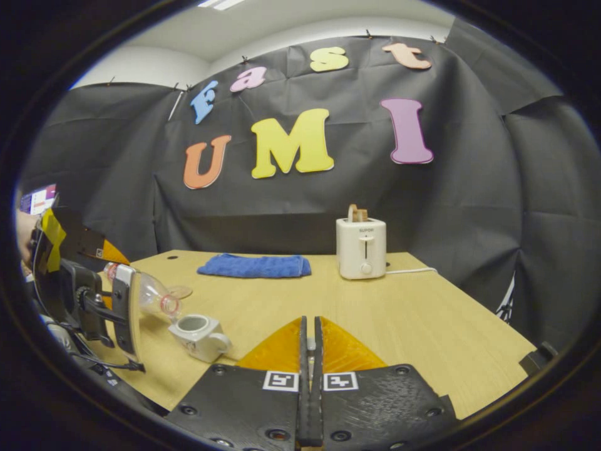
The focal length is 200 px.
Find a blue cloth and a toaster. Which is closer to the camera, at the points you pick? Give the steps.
Blue cloth: pixel (254, 265), depth ≈ 57.1 cm
Toaster: pixel (360, 248), depth ≈ 46.8 cm
Compare the depths: 46.8 < 57.1
Closer: toaster
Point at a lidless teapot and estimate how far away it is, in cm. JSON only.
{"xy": [196, 334], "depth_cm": 16.3}
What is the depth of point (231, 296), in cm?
39.3
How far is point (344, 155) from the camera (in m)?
0.657
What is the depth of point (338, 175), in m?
0.672
